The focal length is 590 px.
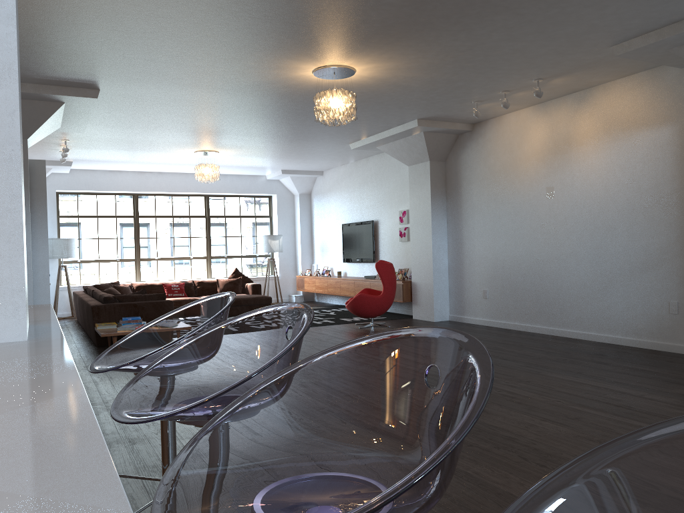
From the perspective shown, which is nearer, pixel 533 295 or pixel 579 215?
pixel 579 215

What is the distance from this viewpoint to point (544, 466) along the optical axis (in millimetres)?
3082

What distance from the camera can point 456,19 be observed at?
476cm

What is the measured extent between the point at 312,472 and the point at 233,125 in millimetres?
7935

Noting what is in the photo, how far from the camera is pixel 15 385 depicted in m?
1.38

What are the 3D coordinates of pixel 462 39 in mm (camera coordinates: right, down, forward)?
(1062, -1916, 5219)

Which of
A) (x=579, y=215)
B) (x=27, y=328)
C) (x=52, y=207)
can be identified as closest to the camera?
(x=27, y=328)

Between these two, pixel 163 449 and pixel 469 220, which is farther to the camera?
pixel 469 220

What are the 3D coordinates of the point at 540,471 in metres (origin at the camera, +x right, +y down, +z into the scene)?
(1.01, 1.09, 3.01)

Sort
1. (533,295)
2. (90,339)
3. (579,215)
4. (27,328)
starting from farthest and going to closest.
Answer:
1. (90,339)
2. (533,295)
3. (579,215)
4. (27,328)

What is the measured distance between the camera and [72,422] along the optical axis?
1.05 m

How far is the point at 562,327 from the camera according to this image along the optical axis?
7.46 metres

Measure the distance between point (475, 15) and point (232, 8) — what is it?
189 centimetres

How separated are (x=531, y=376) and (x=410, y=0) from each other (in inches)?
129

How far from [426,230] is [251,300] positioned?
375 cm

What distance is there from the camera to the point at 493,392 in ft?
15.4

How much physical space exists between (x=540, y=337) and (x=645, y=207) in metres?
2.02

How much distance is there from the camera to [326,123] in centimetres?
602

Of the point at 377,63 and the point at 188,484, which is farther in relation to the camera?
the point at 377,63

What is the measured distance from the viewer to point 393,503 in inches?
26.0

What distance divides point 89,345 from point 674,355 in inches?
277

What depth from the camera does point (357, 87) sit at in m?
6.64

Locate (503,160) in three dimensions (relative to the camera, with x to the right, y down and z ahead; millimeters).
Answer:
(2261, -1344, 8304)
